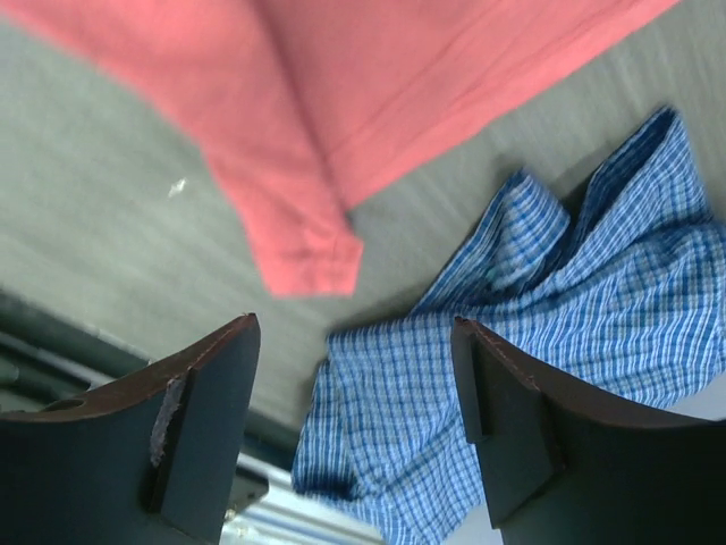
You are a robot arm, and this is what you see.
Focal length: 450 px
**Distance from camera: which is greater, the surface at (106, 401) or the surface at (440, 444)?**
The surface at (440, 444) is more distant.

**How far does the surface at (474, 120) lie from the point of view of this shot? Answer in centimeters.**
20.8 cm from the camera.

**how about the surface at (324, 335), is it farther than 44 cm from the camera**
No

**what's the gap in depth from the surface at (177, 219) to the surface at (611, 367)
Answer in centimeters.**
It's 7.8 cm deeper.

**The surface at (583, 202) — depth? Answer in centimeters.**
Around 23.7 cm.

